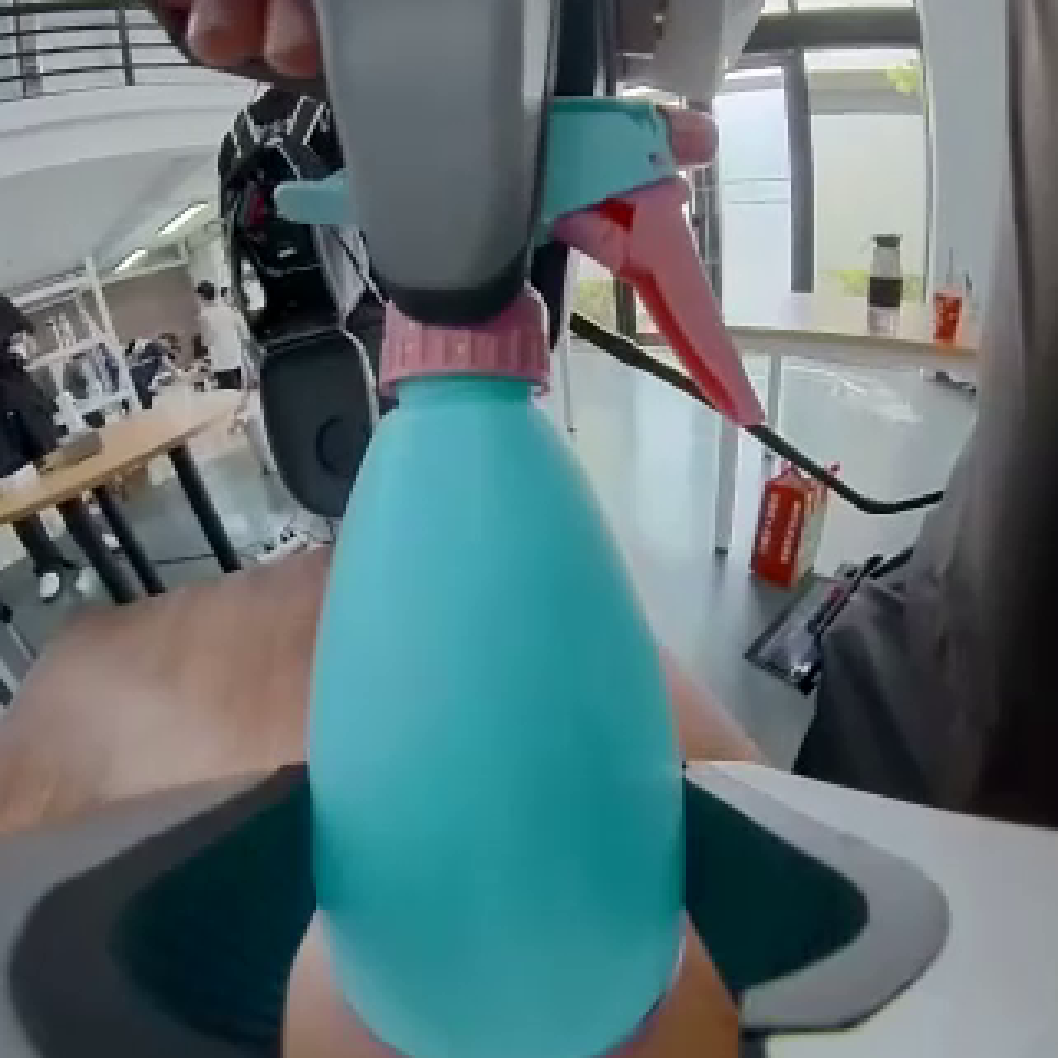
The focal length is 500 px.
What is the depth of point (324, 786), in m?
0.09
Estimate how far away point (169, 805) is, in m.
0.07
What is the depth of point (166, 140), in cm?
243.8
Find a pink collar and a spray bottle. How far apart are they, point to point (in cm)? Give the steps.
Pink collar: at (463, 347), depth ≈ 9.6 cm
Spray bottle: at (496, 720), depth ≈ 7.9 cm
Offset across the image ≈ 6.8 cm
Depth offset = 9.6 - 7.9 = 1.7 cm
Distance = √(offset across the image² + depth offset²) = √(6.8² + 1.7²) = 7.0 cm
